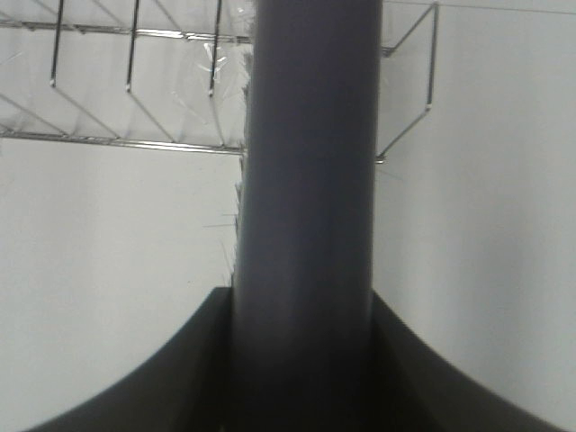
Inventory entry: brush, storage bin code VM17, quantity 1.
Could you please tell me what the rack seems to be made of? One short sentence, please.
The rack seems to be made of metal wire.
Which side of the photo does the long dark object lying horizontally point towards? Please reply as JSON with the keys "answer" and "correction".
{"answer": null, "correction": "The long dark object is not horizontal; it runs vertically from the top of the photo to the bottom."}
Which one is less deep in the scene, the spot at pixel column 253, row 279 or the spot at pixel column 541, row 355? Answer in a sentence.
From the camera's viewpoint, the closer of the spot at pixel column 253, row 279 and the spot at pixel column 541, row 355 is the spot at pixel column 253, row 279.
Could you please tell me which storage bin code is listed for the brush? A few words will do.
Bin code VM17
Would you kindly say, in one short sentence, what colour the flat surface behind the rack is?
The surface is a pale grey or off-white.
